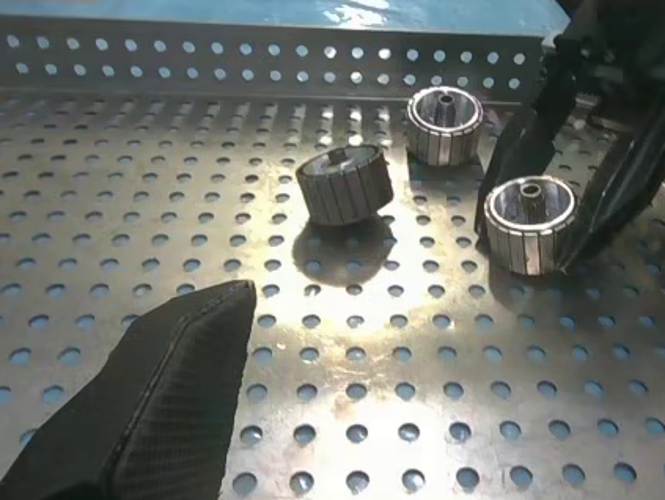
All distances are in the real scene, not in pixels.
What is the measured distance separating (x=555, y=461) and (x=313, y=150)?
0.619 ft

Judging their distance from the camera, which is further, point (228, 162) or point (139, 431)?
point (228, 162)

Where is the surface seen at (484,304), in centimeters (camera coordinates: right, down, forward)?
(5.6, 2.0, 21.9)

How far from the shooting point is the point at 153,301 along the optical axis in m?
0.22

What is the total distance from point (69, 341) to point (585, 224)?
183mm

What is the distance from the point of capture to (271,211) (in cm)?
26.5

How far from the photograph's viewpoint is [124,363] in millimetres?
74

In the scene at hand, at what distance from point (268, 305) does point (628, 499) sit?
130 millimetres

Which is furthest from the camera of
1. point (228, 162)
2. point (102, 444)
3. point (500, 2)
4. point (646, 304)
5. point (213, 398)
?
point (500, 2)

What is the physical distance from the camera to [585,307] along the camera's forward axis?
0.708 feet

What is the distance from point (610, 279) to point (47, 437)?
21.2 cm

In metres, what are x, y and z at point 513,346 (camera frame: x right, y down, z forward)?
(0.061, 0.033, 0.202)

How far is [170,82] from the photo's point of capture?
1.136 feet

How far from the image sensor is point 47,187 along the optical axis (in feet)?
0.91

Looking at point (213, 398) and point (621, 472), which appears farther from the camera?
point (621, 472)

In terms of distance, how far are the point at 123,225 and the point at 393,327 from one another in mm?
120

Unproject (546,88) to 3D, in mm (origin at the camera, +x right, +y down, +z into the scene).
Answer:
(91, -68, 250)

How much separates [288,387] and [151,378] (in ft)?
0.41

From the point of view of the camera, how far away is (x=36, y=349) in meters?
0.21

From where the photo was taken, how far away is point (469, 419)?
18.0cm

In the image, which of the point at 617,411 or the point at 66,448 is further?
the point at 617,411

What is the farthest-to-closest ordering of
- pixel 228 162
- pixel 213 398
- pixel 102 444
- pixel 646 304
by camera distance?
pixel 228 162 → pixel 646 304 → pixel 213 398 → pixel 102 444

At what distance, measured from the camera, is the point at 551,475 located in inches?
6.44
